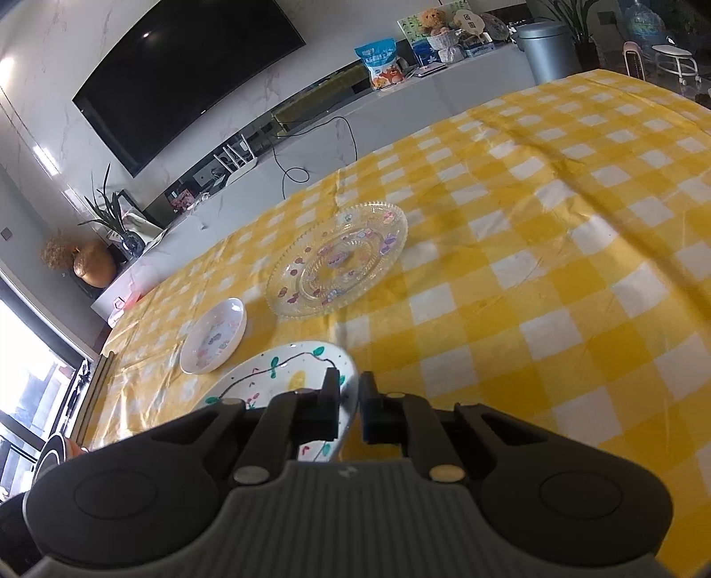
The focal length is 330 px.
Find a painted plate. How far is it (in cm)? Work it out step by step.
Location: (329, 267)
Opposite edges: (268, 304), (406, 219)
Size in the image = √((406 - 268)² + (304 - 219)²) = 162 px
True size ≈ 15.6 cm
Depth = focal length × true size / size in the image = 330 × 15.6 / 162 = 31.8 cm
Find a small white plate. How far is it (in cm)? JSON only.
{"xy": [213, 338], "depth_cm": 33.9}
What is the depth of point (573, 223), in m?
0.20
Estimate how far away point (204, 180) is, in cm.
168.8
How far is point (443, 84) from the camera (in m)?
1.19
